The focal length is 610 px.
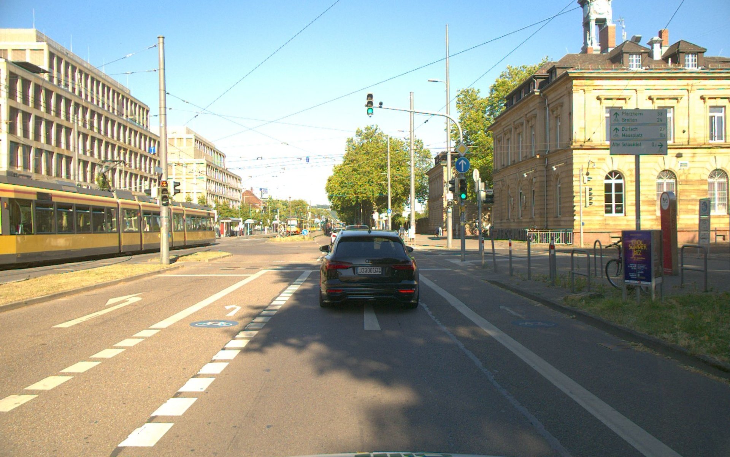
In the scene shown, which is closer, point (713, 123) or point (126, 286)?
point (126, 286)

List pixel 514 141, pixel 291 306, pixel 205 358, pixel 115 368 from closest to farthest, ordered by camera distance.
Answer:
1. pixel 115 368
2. pixel 205 358
3. pixel 291 306
4. pixel 514 141

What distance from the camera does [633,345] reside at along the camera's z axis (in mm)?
8071

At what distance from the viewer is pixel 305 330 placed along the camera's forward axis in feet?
30.2

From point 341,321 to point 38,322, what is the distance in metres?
4.74

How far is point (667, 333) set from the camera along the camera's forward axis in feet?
26.4

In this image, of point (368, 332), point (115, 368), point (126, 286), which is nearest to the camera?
point (115, 368)

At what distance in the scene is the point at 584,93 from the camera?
3886cm

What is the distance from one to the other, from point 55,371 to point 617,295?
9.77 metres

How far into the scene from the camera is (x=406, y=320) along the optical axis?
10147mm

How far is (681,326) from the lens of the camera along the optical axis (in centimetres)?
817

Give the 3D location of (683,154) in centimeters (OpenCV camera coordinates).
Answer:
(1984, -426, 3898)

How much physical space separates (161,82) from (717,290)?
810 inches

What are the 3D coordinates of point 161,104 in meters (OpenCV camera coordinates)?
(-8.30, -4.53, 24.37)

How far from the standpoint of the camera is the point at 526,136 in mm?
47357

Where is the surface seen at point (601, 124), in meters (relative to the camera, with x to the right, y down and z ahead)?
(14.62, -6.06, 38.90)

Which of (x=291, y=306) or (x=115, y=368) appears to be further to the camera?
(x=291, y=306)

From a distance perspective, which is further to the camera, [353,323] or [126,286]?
[126,286]

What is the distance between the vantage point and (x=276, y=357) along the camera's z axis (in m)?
7.17

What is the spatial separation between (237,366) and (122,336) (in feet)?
8.91

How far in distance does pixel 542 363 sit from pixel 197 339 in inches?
176

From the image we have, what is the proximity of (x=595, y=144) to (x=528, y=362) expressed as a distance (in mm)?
34453

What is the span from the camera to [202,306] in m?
11.6
